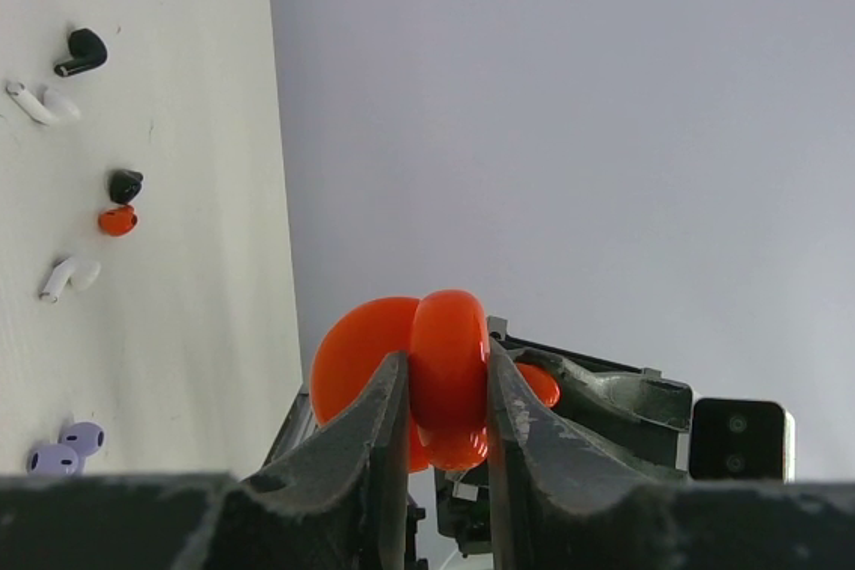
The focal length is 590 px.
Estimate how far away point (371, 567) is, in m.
0.079
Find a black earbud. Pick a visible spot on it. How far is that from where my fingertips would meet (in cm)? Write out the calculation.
Where the fingertips would meet: at (448, 361), depth ≈ 14.9 cm
Black earbud: at (88, 49), depth ≈ 27.2 cm
Forward = object depth - fingertip depth = 27.2 - 14.9 = 12.3 cm
Right of the fingertips ≈ -17.1 cm
Down from the fingertips ≈ -13.0 cm
Total distance = √(forward² + right² + down²) = √(12.3² + (-17.1)² + (-13.0)²) = 24.8 cm
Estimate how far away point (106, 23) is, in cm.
30.4
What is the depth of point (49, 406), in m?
0.246
